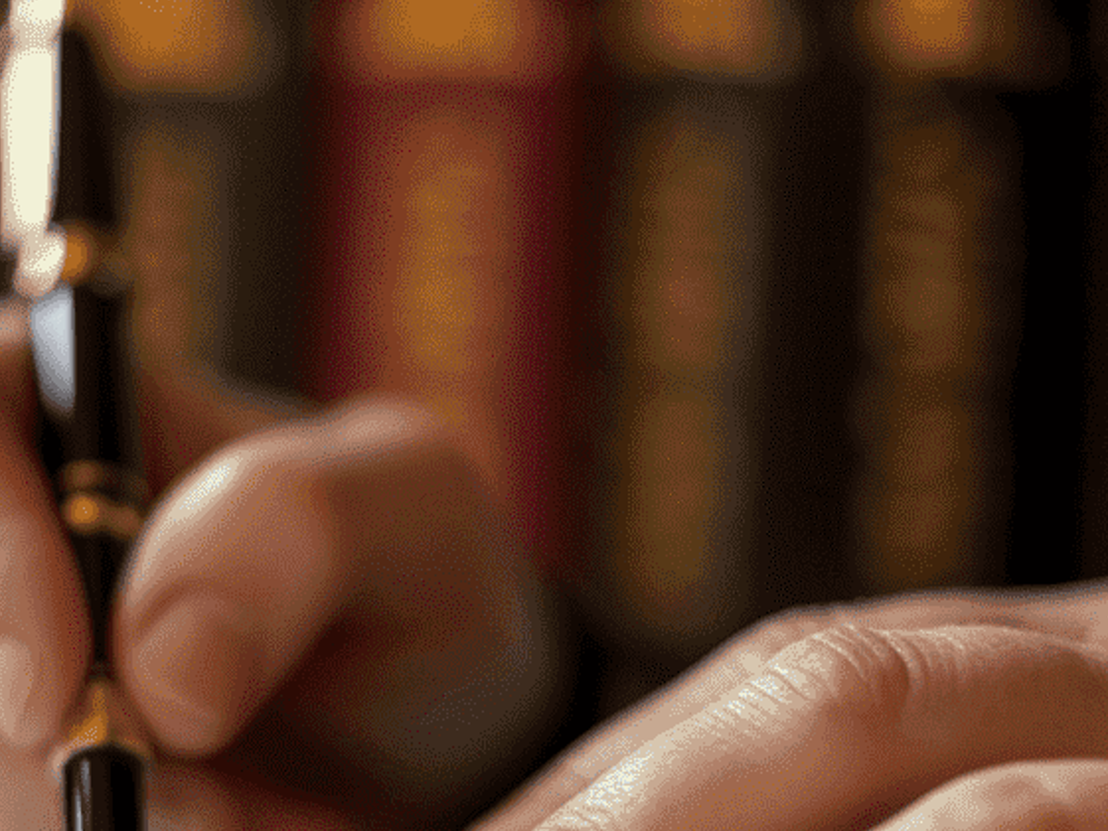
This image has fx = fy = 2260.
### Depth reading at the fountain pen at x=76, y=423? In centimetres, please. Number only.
30

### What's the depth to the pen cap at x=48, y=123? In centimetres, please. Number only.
31

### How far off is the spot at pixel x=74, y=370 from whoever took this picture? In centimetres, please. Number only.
30

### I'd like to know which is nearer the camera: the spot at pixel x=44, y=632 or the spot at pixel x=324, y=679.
spot at pixel x=44, y=632

